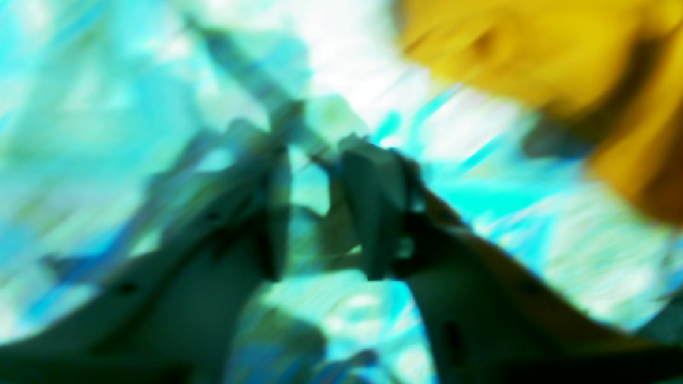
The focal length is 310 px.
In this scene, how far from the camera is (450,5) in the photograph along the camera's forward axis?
11.4 centimetres

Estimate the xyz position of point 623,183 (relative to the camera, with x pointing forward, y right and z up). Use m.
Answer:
(0.165, 0.148, 0.005)

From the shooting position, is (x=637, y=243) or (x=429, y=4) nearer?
(x=429, y=4)

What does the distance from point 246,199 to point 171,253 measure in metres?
0.03

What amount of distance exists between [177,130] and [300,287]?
85 millimetres

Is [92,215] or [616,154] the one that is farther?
[616,154]

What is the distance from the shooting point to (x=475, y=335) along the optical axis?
68 mm

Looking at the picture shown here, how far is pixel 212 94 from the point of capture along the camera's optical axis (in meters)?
0.11

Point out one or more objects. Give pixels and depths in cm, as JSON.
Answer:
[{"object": "T-shirt", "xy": [538, 47], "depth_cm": 12.8}]

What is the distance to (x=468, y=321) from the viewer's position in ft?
0.23

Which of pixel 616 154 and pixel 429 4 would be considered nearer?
pixel 429 4

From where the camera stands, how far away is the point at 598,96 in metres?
0.14

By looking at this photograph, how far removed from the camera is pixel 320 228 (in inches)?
5.38

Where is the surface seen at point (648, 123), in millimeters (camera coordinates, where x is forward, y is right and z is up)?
(152, 149, 33)

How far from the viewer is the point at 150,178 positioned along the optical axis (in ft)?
0.37

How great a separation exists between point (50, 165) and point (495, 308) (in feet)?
0.45

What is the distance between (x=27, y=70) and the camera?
0.09 metres

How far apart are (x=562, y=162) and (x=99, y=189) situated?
19.9 centimetres
